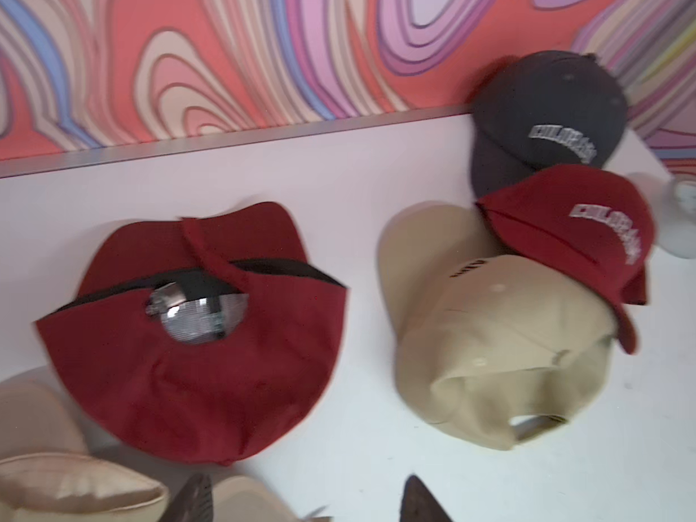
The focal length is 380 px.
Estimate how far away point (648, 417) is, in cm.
38.9
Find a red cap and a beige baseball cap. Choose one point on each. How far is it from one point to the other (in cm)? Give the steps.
Red cap: at (206, 402), depth: about 28.8 cm
Beige baseball cap: at (503, 332), depth: about 29.3 cm
Difference in the image plane: about 23.4 cm
Depth difference = 29.3 - 28.8 = 0.5 cm
Distance = sqrt(difference in the image plane^2 + depth difference^2) = sqrt(23.4^2 + 0.5^2) = 23.4 cm
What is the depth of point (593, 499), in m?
0.342
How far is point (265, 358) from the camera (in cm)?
31.8
